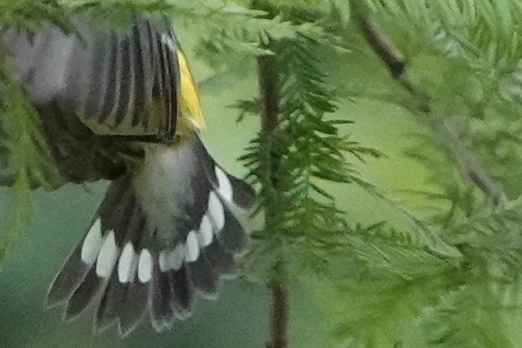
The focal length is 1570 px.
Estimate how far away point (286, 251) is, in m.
0.265
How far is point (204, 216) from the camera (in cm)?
31.6
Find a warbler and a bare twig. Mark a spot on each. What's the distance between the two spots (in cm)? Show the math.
Warbler: pixel (141, 164), depth ≈ 29.8 cm
Bare twig: pixel (425, 106), depth ≈ 30.0 cm
Gap across the image ≈ 5.6 cm
Depth gap = 30.0 - 29.8 = 0.2 cm
Distance = √(gap across the image² + depth gap²) = √(5.6² + 0.2²) = 5.6 cm
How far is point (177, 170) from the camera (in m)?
0.309
